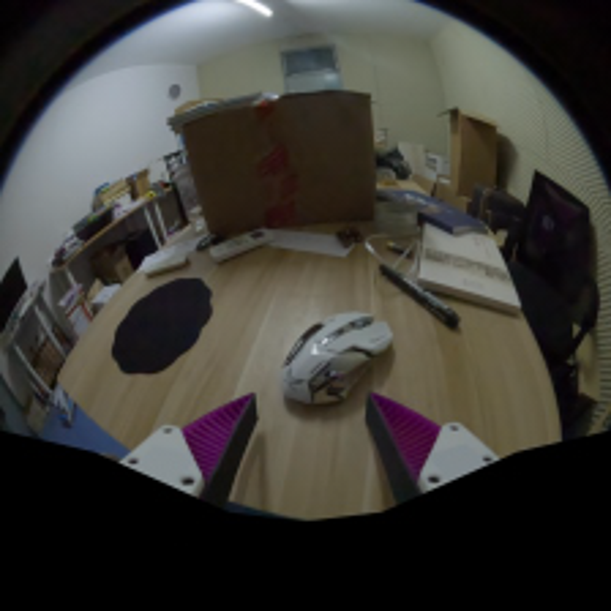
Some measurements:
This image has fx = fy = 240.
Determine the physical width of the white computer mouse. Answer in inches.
2.6 inches
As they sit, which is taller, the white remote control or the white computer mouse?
the white computer mouse
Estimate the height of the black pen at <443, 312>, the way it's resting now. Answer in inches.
0.7 inches
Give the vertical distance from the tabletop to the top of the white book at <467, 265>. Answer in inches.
0.7 inches
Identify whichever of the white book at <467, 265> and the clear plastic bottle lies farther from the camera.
the clear plastic bottle
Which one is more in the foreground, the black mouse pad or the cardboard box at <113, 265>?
the black mouse pad
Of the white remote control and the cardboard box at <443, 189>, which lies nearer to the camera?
the white remote control
